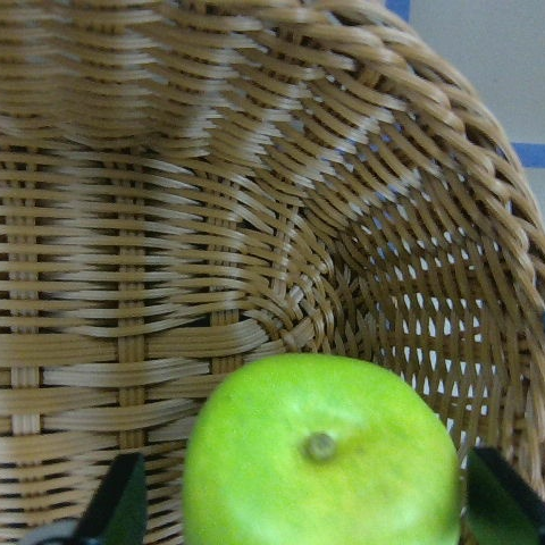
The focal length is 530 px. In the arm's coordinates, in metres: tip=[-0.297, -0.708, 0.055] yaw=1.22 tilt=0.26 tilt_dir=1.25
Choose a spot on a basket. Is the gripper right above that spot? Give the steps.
Basket: pixel (156, 195)
Spot straight below the gripper: (302, 462)
Gap right in the image: about -0.038 m
Gap up in the image: about 0.083 m
Image right, in the arm's axes = (cos(yaw), sin(yaw)) = (cos(1.22), sin(1.22)) = (0.344, 0.939)
Image up, in the arm's axes = (-sin(yaw), cos(yaw)) = (-0.939, 0.344)
Move = gap right * image right + gap up * image up = -0.038 * (0.344, 0.939) + 0.083 * (-0.939, 0.344) = (-0.091, -0.007) m
New position = tip + move = (-0.297, -0.708) + (-0.091, -0.007) = (-0.388, -0.715) m
Distance to move = sqrt((-0.091)^2 + (-0.007)^2) = 0.091 m
Lined up (within 0.02 m)? 0.091 >= 0.02, so no
